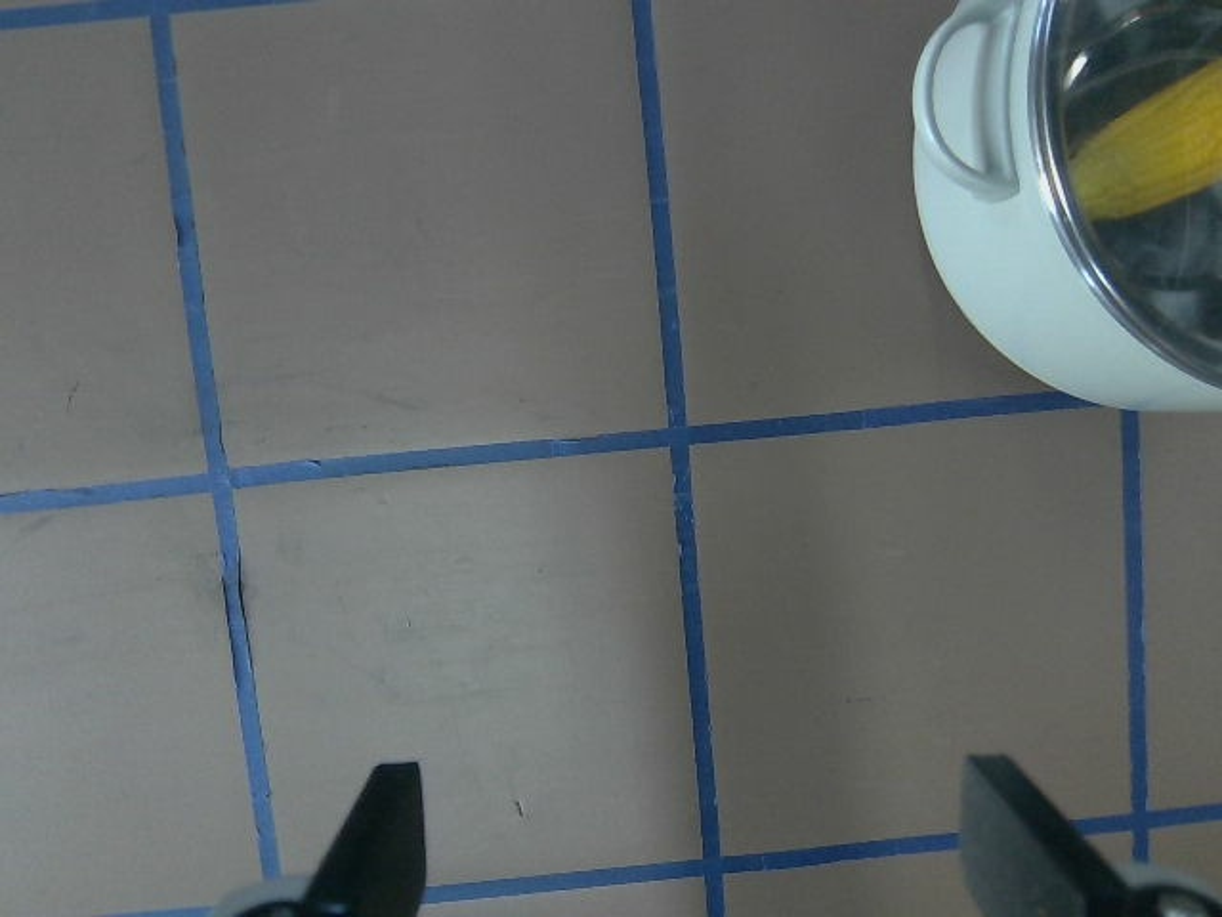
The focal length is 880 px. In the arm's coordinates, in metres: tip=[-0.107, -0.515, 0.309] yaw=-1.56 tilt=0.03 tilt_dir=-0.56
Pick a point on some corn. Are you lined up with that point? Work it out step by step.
Corn: pixel (1156, 153)
Spot straight below the gripper: (631, 523)
Offset right in the picture ≈ 0.219 m
Offset up in the picture ≈ 0.166 m
Picture right, in the arm's axes = (cos(yaw), sin(yaw)) = (cos(-1.56), sin(-1.56)) = (0.011, -1.000)
Picture up, in the arm's axes = (-sin(yaw), cos(yaw)) = (1.000, 0.011)
Move = offset right × picture right + offset up × picture up = 0.219 × (0.011, -1.000) + 0.166 × (1.000, 0.011) = (0.168, -0.217) m
New position = tip + move = (-0.107, -0.515) + (0.168, -0.217) = (0.061, -0.732) m
Length of the move = √(0.168² + (-0.217)²) = 0.274 m
Lined up (within 0.02 m)? 0.274 ≥ 0.02, so no
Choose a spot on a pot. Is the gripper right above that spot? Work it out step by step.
Pot: pixel (1096, 295)
Spot straight below the gripper: (631, 523)
Offset right in the picture ≈ 0.171 m
Offset up in the picture ≈ 0.103 m
Picture right, in the arm's axes = (cos(yaw), sin(yaw)) = (cos(-1.56), sin(-1.56)) = (0.011, -1.000)
Picture up, in the arm's axes = (-sin(yaw), cos(yaw)) = (1.000, 0.011)
Move = offset right × picture right + offset up × picture up = 0.171 × (0.011, -1.000) + 0.103 × (1.000, 0.011) = (0.105, -0.170) m
New position = tip + move = (-0.107, -0.515) + (0.105, -0.170) = (-0.002, -0.685) m
Length of the move = √(0.105² + (-0.170)²) = 0.200 m
Lined up (within 0.02 m)? 0.200 ≥ 0.02, so no
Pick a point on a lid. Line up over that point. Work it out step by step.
Lid: pixel (1114, 218)
Spot straight below the gripper: (631, 523)
Offset right in the picture ≈ 0.221 m
Offset up in the picture ≈ 0.146 m
Picture right, in the arm's axes = (cos(yaw), sin(yaw)) = (cos(-1.56), sin(-1.56)) = (0.011, -1.000)
Picture up, in the arm's axes = (-sin(yaw), cos(yaw)) = (1.000, 0.011)
Move = offset right × picture right + offset up × picture up = 0.221 × (0.011, -1.000) + 0.146 × (1.000, 0.011) = (0.148, -0.219) m
New position = tip + move = (-0.107, -0.515) + (0.148, -0.219) = (0.041, -0.734) m
Length of the move = √(0.148² + (-0.219)²) = 0.264 m
Lined up before moving (within 0.02 m)? 0.264 ≥ 0.02, so no
